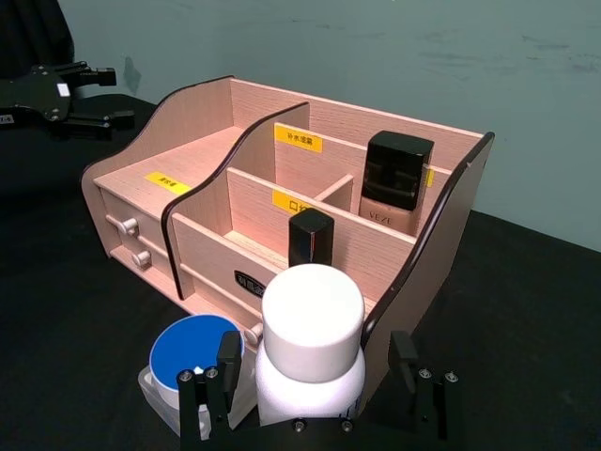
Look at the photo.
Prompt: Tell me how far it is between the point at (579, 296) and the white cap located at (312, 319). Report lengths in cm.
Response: 32.1 cm

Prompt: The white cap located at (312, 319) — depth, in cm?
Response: 12.0 cm

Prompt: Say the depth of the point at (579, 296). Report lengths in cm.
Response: 32.4 cm

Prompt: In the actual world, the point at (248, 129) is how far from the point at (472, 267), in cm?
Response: 24.6 cm

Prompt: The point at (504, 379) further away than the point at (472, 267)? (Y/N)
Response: N

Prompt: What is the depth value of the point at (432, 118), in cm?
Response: 43.6 cm

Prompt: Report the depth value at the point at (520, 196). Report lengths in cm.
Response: 41.5 cm

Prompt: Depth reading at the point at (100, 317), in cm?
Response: 30.0 cm

